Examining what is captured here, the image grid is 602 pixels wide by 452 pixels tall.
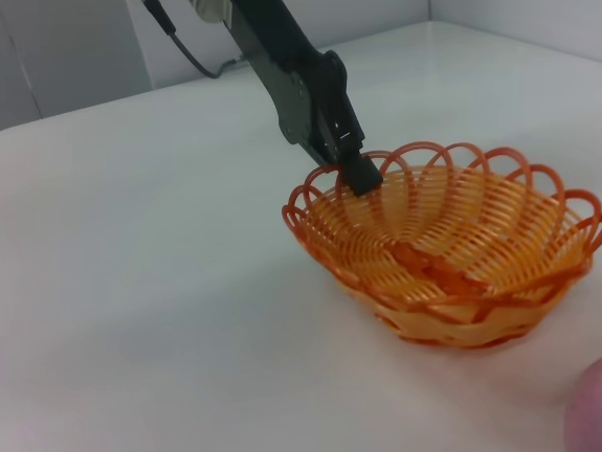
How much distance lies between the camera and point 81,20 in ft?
3.260

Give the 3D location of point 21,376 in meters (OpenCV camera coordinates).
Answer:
(-0.145, 0.078, 0.337)

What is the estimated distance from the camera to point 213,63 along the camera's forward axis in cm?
81.3

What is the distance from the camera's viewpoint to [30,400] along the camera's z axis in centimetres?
31.8

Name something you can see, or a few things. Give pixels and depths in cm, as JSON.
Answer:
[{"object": "basket", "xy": [453, 247], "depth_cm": 35.1}]

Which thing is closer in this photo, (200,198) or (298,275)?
(298,275)

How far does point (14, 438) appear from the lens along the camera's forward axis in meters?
0.296

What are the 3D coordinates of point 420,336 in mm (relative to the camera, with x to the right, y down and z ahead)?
(55, 51, 293)

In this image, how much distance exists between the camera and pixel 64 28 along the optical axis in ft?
3.258

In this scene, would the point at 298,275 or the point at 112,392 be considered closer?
the point at 112,392

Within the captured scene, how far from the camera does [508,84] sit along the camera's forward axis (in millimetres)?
599

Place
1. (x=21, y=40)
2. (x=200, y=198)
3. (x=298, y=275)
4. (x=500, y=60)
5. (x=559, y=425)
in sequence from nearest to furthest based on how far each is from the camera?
(x=559, y=425) < (x=298, y=275) < (x=200, y=198) < (x=500, y=60) < (x=21, y=40)

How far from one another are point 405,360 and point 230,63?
0.606 metres

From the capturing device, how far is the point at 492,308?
0.258 m

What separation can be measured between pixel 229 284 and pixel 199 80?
0.493 meters

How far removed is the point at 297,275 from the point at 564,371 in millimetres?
158

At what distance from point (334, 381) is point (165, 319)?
0.375 feet

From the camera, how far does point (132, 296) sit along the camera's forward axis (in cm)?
38.7
